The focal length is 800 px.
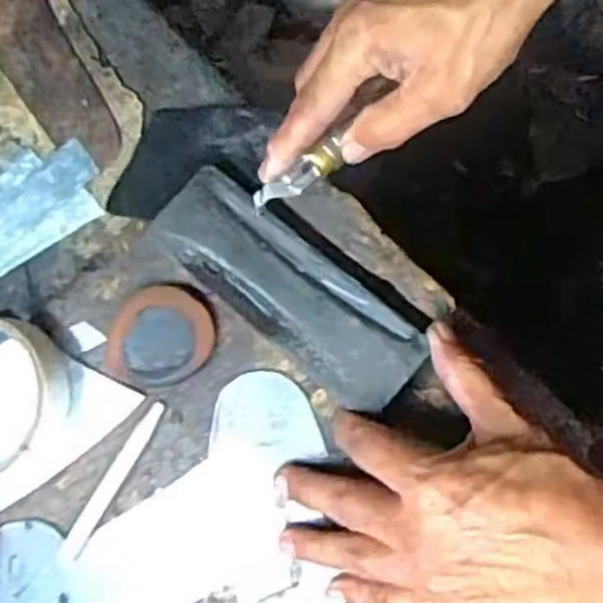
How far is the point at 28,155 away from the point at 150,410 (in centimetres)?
17.1

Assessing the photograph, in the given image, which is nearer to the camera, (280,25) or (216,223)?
(216,223)

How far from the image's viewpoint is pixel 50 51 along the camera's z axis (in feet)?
1.548

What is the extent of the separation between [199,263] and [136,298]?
3.8 centimetres

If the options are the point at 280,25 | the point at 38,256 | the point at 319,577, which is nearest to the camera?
the point at 319,577

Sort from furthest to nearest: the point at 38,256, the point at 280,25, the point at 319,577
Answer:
the point at 280,25 → the point at 38,256 → the point at 319,577

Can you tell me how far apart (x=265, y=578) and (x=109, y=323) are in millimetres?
151

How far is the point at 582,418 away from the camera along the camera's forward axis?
1.183m

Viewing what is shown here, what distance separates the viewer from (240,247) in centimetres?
41.0

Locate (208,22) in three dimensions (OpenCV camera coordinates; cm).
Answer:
(-8.6, -25.9, 73.0)

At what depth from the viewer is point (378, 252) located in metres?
0.413

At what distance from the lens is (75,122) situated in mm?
469

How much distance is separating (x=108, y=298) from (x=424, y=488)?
0.662 ft

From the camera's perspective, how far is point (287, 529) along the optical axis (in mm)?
403

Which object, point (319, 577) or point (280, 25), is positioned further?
point (280, 25)

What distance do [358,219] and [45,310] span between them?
0.577ft

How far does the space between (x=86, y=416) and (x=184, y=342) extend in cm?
6.7

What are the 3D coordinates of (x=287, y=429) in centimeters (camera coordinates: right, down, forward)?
(-0.6, 6.3, 41.1)

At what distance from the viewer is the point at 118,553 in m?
0.425

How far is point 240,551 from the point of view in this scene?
0.412 meters

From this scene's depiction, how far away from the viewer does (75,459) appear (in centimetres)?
43.4

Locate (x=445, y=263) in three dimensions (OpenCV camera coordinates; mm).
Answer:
(219, -59, 1201)

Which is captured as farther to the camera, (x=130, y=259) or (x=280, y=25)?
(x=280, y=25)
